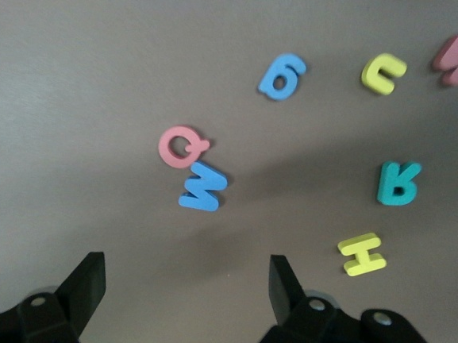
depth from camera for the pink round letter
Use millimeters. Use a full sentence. The camera is separated from the pink round letter by 234 millimeters.
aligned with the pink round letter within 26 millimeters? no
